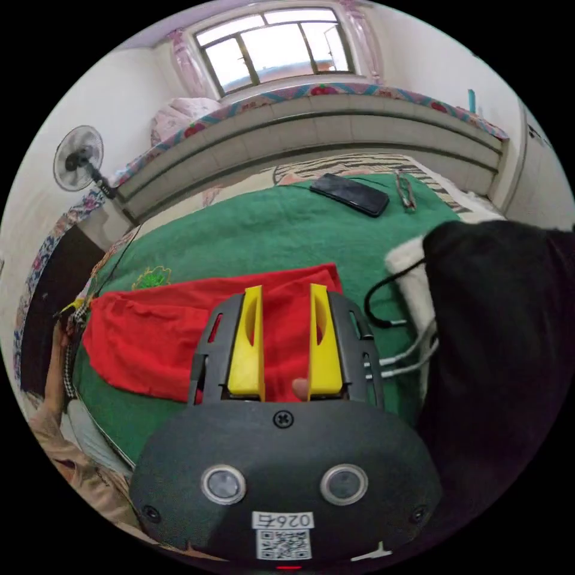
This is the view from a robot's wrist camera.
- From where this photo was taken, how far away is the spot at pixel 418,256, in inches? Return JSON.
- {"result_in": 7.2}
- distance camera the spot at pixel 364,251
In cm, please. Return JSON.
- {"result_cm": 26.2}
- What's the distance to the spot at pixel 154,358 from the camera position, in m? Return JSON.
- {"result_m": 0.241}
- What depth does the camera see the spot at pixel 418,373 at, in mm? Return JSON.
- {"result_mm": 159}
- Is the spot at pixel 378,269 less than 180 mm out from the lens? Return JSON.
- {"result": false}
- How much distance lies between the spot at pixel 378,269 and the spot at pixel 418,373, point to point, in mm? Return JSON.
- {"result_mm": 161}
